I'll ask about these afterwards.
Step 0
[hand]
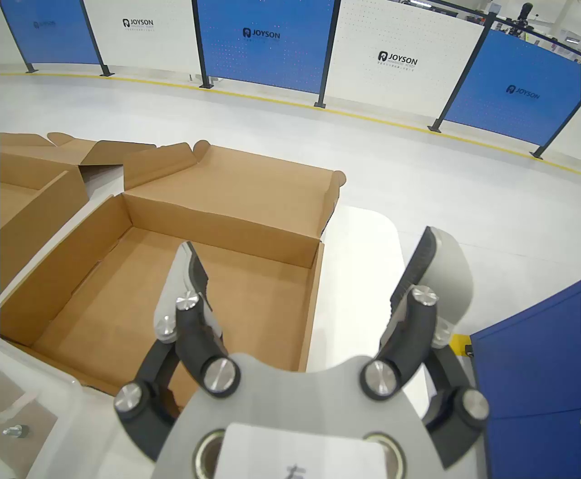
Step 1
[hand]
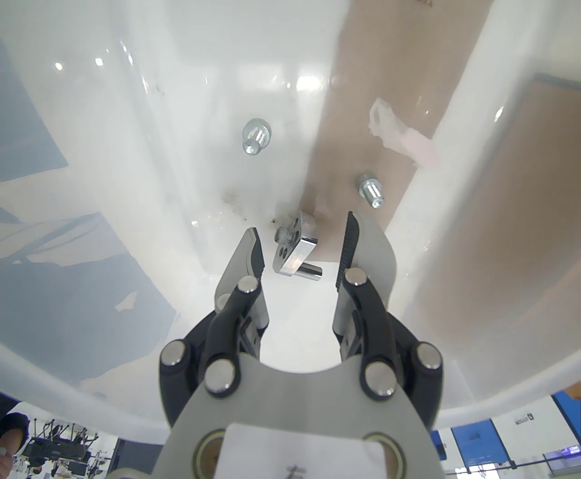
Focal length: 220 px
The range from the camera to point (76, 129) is 0.3 feet.
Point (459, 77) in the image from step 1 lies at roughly 0.3 feet from the camera.
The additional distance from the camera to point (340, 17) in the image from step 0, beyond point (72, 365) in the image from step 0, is 6.2 feet.
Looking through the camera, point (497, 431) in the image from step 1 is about 9.0 feet away.
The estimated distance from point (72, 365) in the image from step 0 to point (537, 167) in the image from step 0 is 13.3 feet.
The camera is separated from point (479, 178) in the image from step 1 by 0.4 feet.
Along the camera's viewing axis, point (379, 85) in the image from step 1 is 0.3 feet out.
